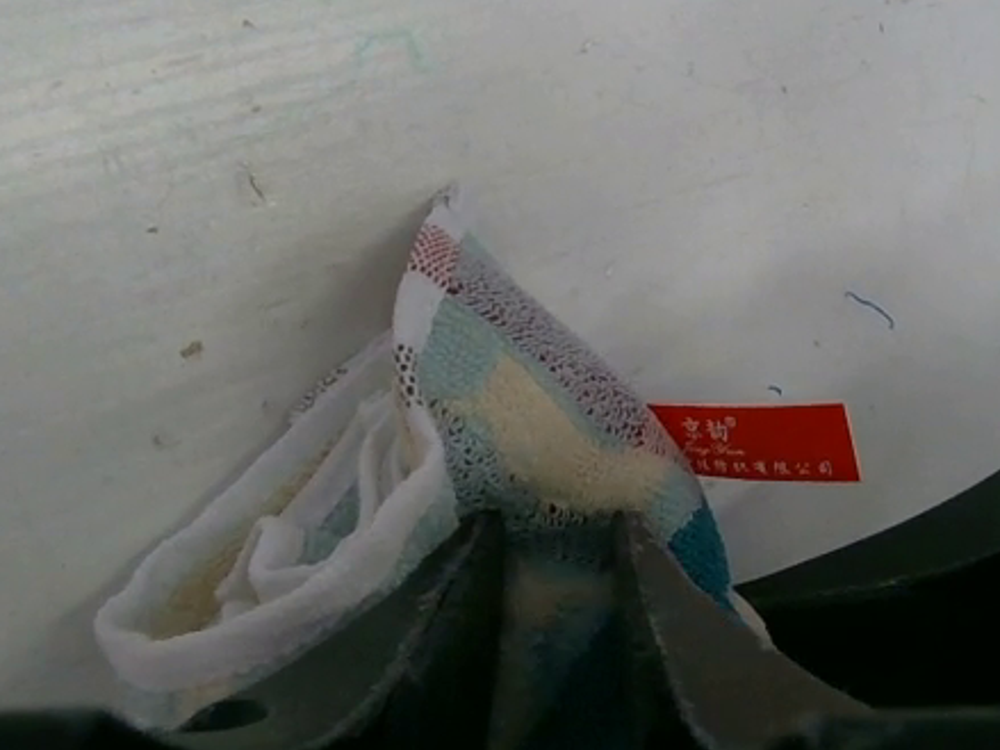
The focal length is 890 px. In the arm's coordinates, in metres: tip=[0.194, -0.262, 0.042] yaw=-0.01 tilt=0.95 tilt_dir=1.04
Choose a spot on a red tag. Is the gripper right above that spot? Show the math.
Red tag: pixel (732, 441)
Where the gripper would land: (558, 525)
Gap right in the image ~ 0.033 m
Gap up in the image ~ 0.012 m
Image right, in the arm's axes = (cos(yaw), sin(yaw)) = (cos(-0.01), sin(-0.01)) = (1.000, -0.010)
Image up, in the arm's axes = (-sin(yaw), cos(yaw)) = (0.010, 1.000)
Move = gap right * image right + gap up * image up = 0.033 * (1.000, -0.010) + 0.012 * (0.010, 1.000) = (0.033, 0.012) m
Goal = tip + move = (0.194, -0.262) + (0.033, 0.012) = (0.227, -0.250) m
Length of the move = sqrt(0.033**2 + 0.012**2) = 0.035 m
Lined up (within 0.02 m)? 0.035 >= 0.02, so no
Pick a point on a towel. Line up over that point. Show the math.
Towel: pixel (479, 406)
Where the gripper would land: (558, 525)
Gap right in the image ~ -0.014 m
Gap up in the image ~ 0.021 m
Image right, in the arm's axes = (cos(yaw), sin(yaw)) = (cos(-0.01), sin(-0.01)) = (1.000, -0.010)
Image up, in the arm's axes = (-sin(yaw), cos(yaw)) = (0.010, 1.000)
Move = gap right * image right + gap up * image up = -0.014 * (1.000, -0.010) + 0.021 * (0.010, 1.000) = (-0.014, 0.021) m
Goal = tip + move = (0.194, -0.262) + (-0.014, 0.021) = (0.180, -0.241) m
Length of the move = sqrt((-0.014)**2 + 0.021**2) = 0.025 m
Lined up before the move (within 0.02 m)? 0.025 >= 0.02, so no
